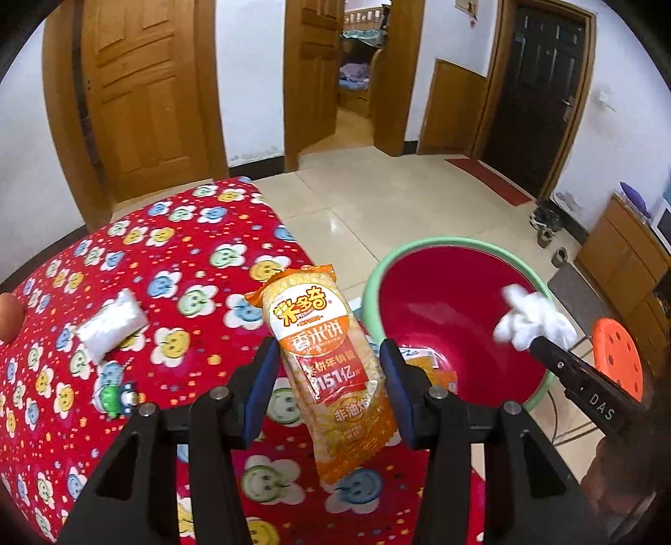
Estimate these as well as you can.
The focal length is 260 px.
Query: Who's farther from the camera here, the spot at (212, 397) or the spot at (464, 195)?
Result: Probably the spot at (464, 195).
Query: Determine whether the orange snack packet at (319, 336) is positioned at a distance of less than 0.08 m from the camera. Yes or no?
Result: No.
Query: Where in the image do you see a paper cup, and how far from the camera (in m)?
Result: I don't see a paper cup.
